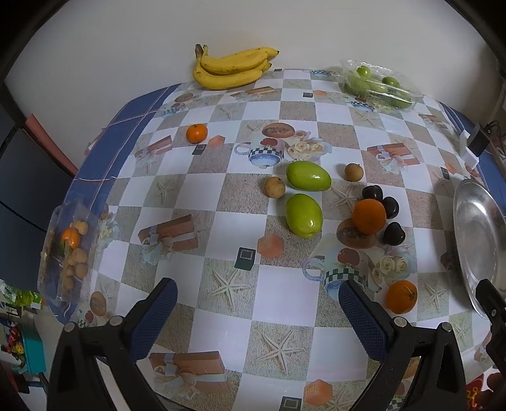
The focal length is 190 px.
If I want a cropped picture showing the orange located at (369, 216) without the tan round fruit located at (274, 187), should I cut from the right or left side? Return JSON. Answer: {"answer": "left"}
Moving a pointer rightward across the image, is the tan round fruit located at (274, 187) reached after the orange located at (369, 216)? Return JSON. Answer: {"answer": "no"}
